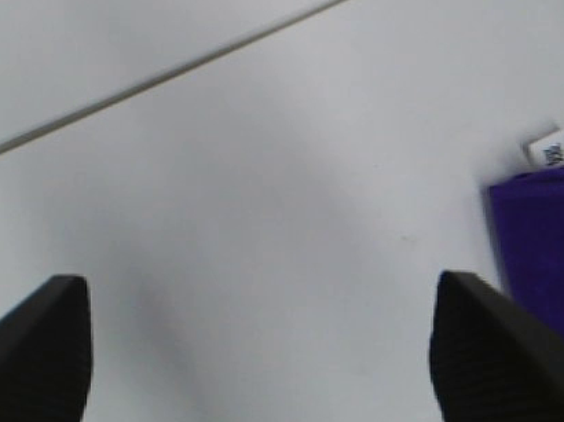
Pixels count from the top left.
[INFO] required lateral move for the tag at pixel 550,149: right
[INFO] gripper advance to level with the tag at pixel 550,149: 234mm
